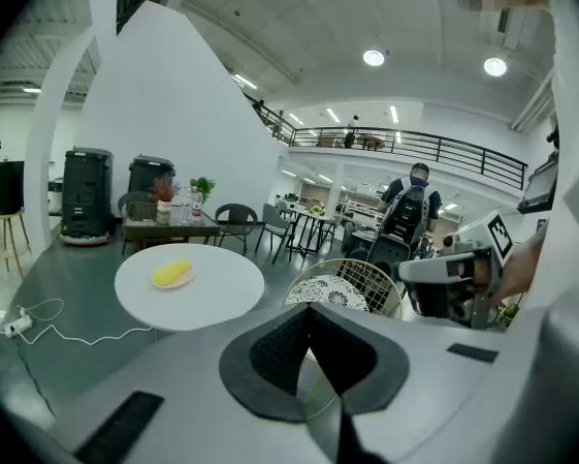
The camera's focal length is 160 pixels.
more remote of the point at <238, 240> and the point at <268, 138>:
The point at <268, 138>
camera depth of the point at <193, 307>:
36 cm
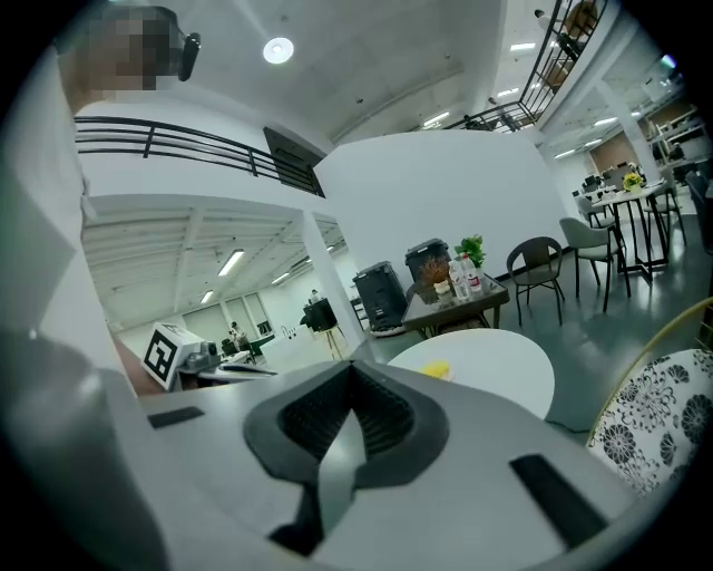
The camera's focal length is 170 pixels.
more remote of the point at <381, 334> and the point at <507, 312>:
The point at <381, 334>
camera depth of the point at <403, 311>:
247 cm
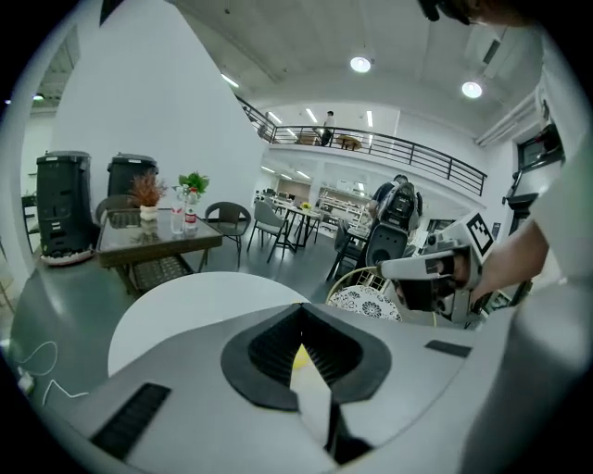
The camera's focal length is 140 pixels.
more remote of the point at <362, 143> and the point at <270, 218>:
The point at <362, 143>
camera depth of the point at <322, 114>:
467 cm
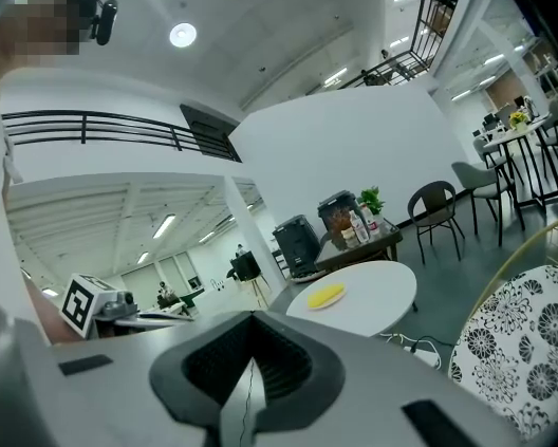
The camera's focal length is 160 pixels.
more remote of the point at <229, 132> and the point at <147, 213>:
The point at <229, 132>
camera depth of the point at <289, 237>:
275 cm
